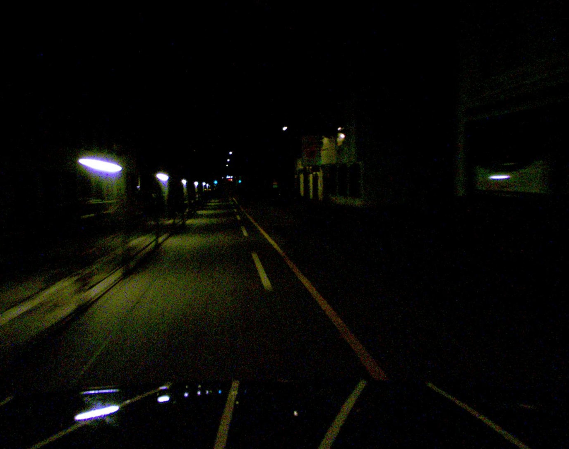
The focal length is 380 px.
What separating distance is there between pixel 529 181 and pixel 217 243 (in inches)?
350

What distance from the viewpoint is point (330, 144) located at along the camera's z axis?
28199 millimetres

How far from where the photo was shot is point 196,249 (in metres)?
10.2

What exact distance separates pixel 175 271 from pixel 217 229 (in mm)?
7228

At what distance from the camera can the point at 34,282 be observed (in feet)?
21.7

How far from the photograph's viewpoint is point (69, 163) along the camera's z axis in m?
26.8

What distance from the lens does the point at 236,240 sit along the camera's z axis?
1177 cm

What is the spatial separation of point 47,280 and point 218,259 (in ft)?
11.6

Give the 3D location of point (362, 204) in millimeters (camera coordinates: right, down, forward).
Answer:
(4616, -1256, 23780)

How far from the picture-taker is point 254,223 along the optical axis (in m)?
16.6

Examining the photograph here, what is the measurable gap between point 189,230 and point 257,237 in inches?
155

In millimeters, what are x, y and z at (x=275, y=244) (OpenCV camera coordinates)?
(-330, 560, 10933)

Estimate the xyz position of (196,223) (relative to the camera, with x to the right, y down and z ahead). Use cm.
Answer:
(-425, -3, 1757)

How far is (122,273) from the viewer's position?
290 inches

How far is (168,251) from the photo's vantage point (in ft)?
32.4

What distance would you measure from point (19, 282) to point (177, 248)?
4.35 m

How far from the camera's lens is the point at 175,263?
27.8ft
